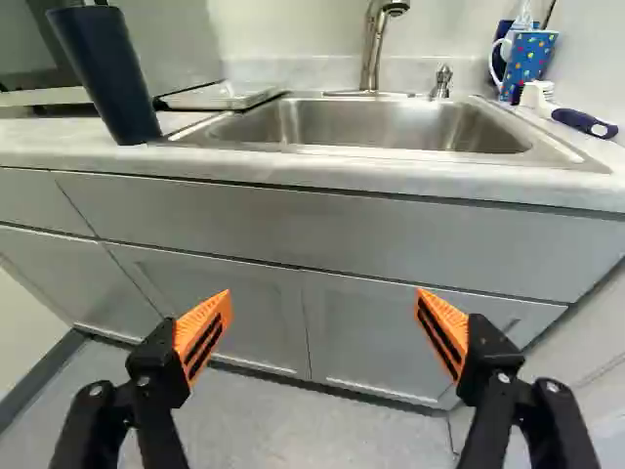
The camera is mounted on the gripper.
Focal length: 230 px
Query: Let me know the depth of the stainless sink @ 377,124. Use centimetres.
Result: about 66.5 centimetres
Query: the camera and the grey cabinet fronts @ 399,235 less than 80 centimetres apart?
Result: yes
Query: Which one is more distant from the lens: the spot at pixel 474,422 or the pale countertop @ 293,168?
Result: the pale countertop @ 293,168
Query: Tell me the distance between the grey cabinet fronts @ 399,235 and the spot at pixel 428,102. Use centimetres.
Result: about 49.0 centimetres
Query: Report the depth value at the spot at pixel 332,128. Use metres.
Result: about 0.696 metres
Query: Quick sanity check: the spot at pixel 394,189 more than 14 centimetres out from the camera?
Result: yes
